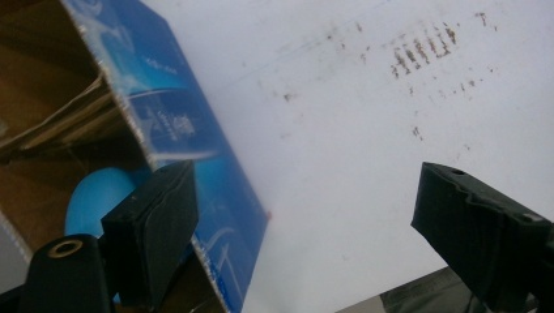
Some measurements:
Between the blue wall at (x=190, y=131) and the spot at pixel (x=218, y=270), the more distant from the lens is the blue wall at (x=190, y=131).
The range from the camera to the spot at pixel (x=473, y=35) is 28.9 cm.
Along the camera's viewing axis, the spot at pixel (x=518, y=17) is 28.5 cm out.
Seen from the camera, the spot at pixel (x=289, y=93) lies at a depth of 30.5 cm.
